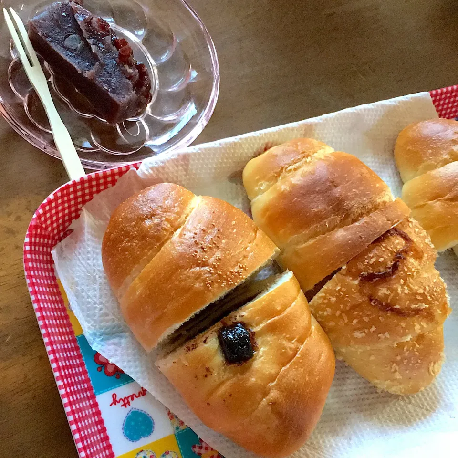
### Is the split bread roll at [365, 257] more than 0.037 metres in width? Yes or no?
Yes.

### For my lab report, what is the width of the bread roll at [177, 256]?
0.073 metres.

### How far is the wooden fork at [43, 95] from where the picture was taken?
0.342 metres.

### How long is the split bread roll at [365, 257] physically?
0.143 metres.

